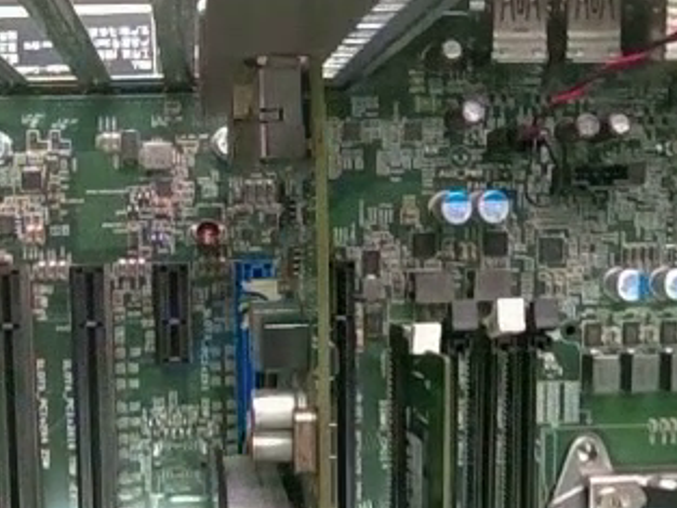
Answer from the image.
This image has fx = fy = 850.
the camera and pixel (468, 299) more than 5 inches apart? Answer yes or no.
Yes
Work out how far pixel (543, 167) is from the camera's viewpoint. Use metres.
0.228 metres
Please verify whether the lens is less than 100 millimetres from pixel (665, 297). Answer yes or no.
No
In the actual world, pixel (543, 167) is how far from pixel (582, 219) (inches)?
0.7 inches
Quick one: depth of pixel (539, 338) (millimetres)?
213 millimetres
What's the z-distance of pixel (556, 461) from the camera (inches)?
9.1 inches
